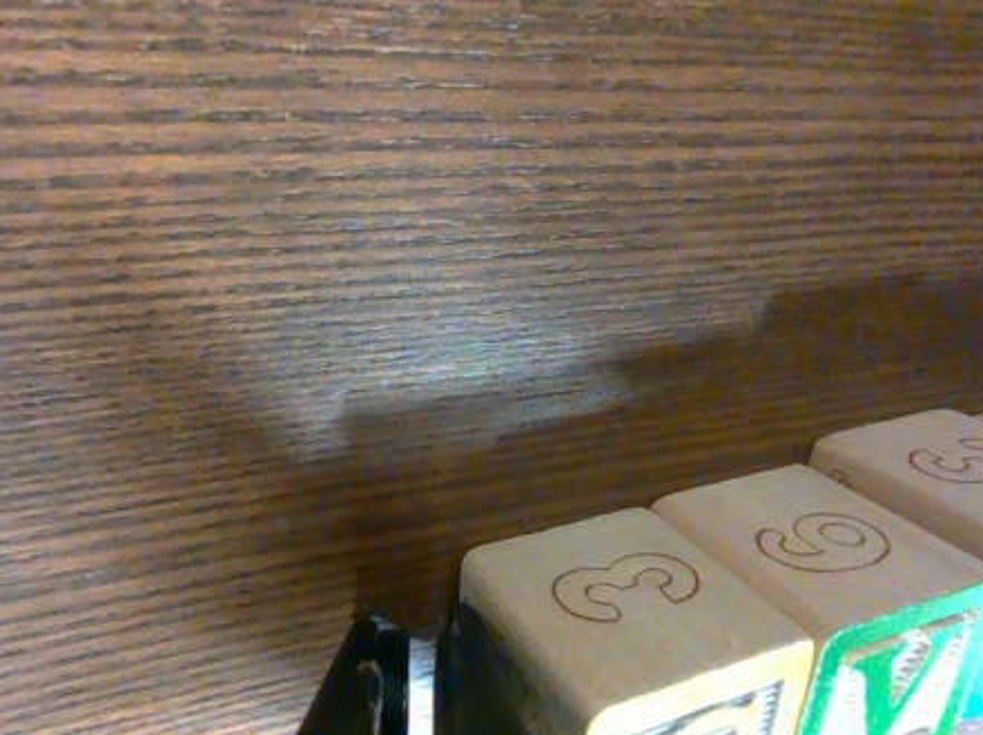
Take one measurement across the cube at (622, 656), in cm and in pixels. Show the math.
Physical size ≈ 3.3 cm
Opposite edges: (505, 658), (811, 653)
Apparent size = √((811 − 505)² + (658 − 653)²) = 306 px
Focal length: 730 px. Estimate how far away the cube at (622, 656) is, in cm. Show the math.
Depth = focal length × physical size ÷ apparent size = 730 × 3.3 ÷ 306 = 7.9 cm
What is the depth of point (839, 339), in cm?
10.7
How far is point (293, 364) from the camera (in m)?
0.080
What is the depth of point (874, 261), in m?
0.103
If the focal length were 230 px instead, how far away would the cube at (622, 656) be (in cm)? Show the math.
Depth = focal length × physical size ÷ apparent size = 230 × 3.3 ÷ 306 = 2.5 cm
